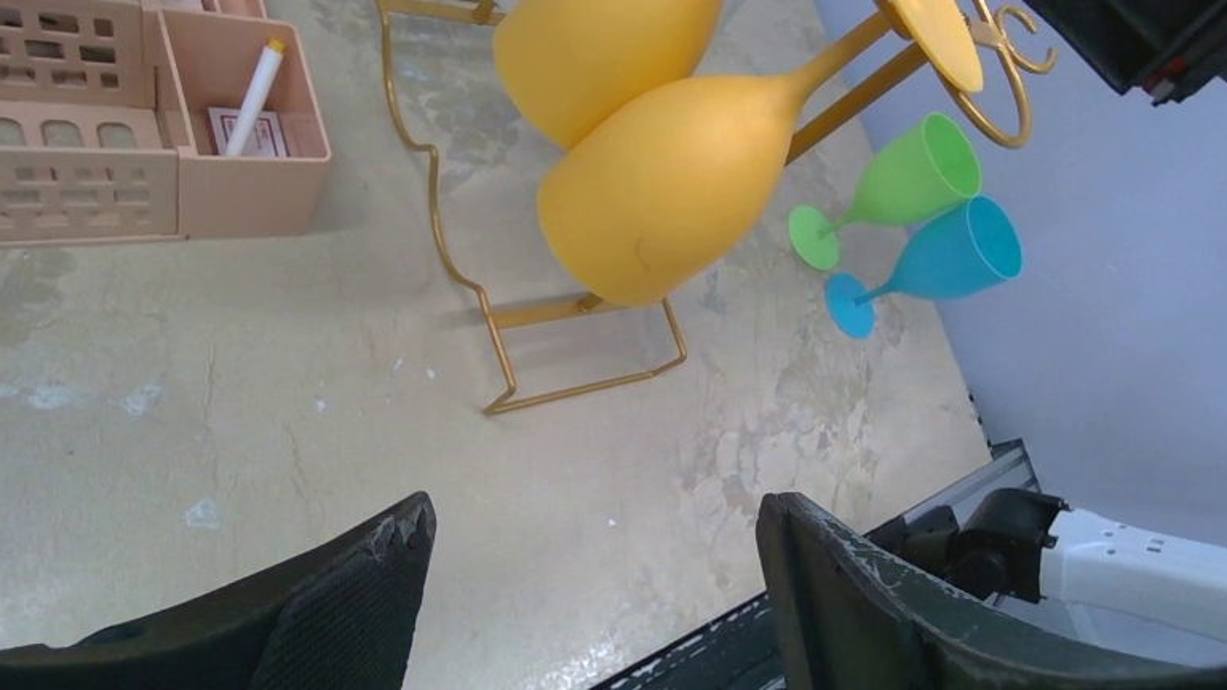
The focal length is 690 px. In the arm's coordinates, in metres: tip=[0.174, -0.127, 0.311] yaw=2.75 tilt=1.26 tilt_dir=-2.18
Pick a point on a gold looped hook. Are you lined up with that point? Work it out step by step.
Gold looped hook: pixel (1002, 48)
Going straight down, the gripper lands at: (339, 594)
Offset right in the picture ≈ 0.169 m
Offset up in the picture ≈ 0.205 m
Picture right, in the arm's axes = (cos(yaw), sin(yaw)) = (cos(2.75), sin(2.75)) = (-0.924, 0.382)
Picture up, in the arm's axes = (-sin(yaw), cos(yaw)) = (-0.382, -0.924)
Move = offset right * picture right + offset up * picture up = 0.169 * (-0.924, 0.382) + 0.205 * (-0.382, -0.924) = (-0.234, -0.125) m
Target = tip + move = (0.174, -0.127) + (-0.234, -0.125) = (-0.060, -0.252) m
Distance to move = sqrt((-0.234)^2 + (-0.125)^2) = 0.265 m
Lined up (within 0.02 m)? 0.265 >= 0.02, so no
